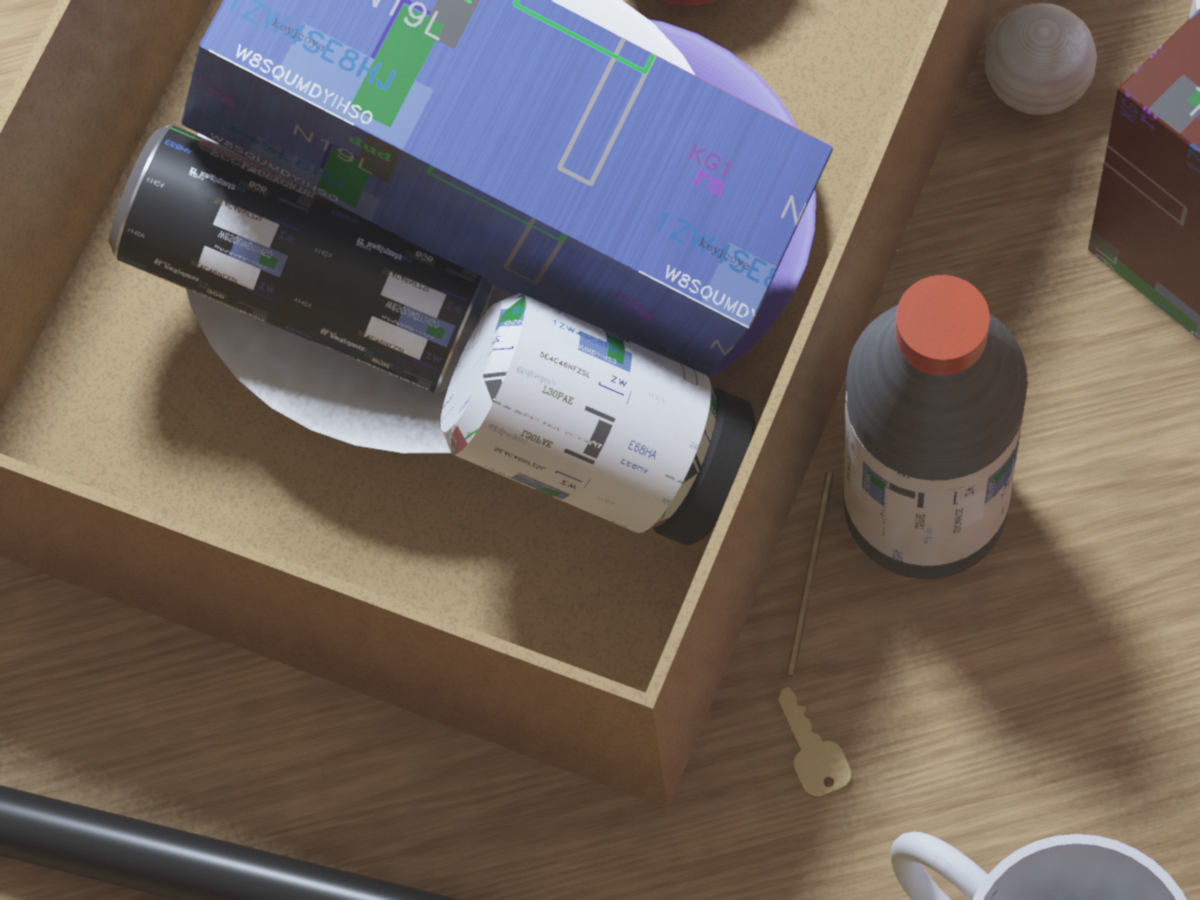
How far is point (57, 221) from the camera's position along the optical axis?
1199 mm

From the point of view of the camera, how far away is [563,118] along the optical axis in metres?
1.075

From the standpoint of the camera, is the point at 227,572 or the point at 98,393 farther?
the point at 98,393

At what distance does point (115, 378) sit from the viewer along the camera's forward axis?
1212 millimetres

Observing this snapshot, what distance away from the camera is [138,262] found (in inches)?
44.68

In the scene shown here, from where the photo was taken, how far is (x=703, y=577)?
1.042 metres

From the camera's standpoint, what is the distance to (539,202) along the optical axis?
106.5 centimetres

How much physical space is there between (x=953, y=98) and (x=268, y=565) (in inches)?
13.61

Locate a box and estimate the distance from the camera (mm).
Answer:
(521, 154), 1069 mm

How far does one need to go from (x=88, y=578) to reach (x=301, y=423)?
3.91 inches

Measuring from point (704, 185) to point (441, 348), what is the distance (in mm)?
116

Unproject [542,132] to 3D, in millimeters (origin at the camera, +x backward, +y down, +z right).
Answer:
(-1072, -108, -20)

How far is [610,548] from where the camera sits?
3.848ft

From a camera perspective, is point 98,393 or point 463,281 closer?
point 463,281

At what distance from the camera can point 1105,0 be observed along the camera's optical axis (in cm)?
125.1

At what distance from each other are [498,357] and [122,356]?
20.6 cm

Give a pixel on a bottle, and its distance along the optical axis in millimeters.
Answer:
(932, 430), 1049 millimeters

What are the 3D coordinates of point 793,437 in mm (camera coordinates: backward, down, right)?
(-1121, -4, 69)

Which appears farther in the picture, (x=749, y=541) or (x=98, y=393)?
(x=98, y=393)
